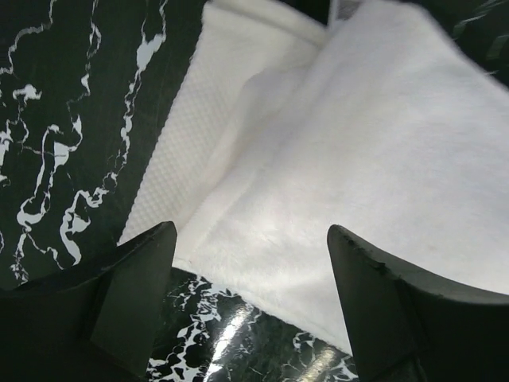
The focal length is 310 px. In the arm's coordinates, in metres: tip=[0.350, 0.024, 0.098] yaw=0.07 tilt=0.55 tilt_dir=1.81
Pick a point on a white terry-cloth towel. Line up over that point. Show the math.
White terry-cloth towel: at (386, 146)
Where the gripper would land: (264, 184)
Error right in the image: about 0.081 m
Error up in the image: about 0.030 m
Image right, in the arm's axes = (cos(yaw), sin(yaw)) = (cos(0.07), sin(0.07)) = (0.998, 0.070)
Image up, in the arm's axes = (-sin(yaw), cos(yaw)) = (-0.070, 0.998)
Move = error right * image right + error up * image up = 0.081 * (0.998, 0.070) + 0.030 * (-0.070, 0.998) = (0.079, 0.036) m
New position = tip + move = (0.350, 0.024) + (0.079, 0.036) = (0.429, 0.060) m
Length of the move = sqrt(0.079^2 + 0.036^2) = 0.087 m
Lined up before the move (within 0.02 m)? 0.087 >= 0.02, so no
